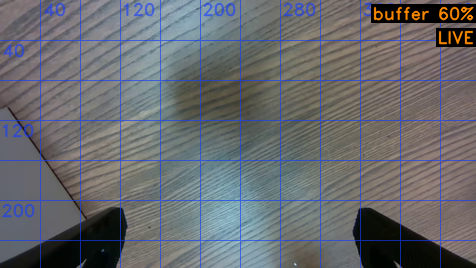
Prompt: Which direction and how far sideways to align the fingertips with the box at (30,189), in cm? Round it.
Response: left 18cm

